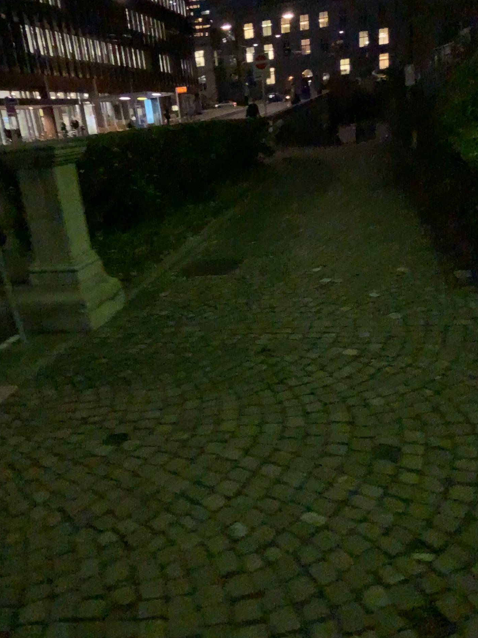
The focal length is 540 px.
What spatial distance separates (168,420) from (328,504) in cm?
106

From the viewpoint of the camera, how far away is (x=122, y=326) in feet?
14.1

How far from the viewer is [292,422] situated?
8.73 feet

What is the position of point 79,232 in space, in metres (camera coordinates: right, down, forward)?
(-1.28, -0.70, 4.30)

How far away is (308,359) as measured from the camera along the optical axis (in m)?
3.31

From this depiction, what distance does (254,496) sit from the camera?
217 cm

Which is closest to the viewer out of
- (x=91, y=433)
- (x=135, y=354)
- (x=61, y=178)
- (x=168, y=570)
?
(x=168, y=570)

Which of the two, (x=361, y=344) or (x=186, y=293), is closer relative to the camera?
(x=361, y=344)

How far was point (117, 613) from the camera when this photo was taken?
1.71m

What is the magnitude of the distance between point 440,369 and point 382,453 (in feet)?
2.84

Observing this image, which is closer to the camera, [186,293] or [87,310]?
[87,310]

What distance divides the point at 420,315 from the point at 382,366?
85 cm

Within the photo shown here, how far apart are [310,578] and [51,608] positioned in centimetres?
86

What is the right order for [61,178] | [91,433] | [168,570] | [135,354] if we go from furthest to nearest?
[61,178] > [135,354] > [91,433] > [168,570]

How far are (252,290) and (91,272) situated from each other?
1369mm

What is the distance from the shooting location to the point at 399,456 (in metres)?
2.33

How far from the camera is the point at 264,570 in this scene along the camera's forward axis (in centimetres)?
181

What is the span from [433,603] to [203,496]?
3.08 ft

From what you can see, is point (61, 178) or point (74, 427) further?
point (61, 178)

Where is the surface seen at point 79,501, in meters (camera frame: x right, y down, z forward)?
(-0.68, 0.77, 2.28)

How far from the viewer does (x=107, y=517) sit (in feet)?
7.11

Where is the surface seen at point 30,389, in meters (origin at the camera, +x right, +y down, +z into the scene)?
(-1.31, 0.45, 3.39)

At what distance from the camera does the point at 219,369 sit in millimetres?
3334
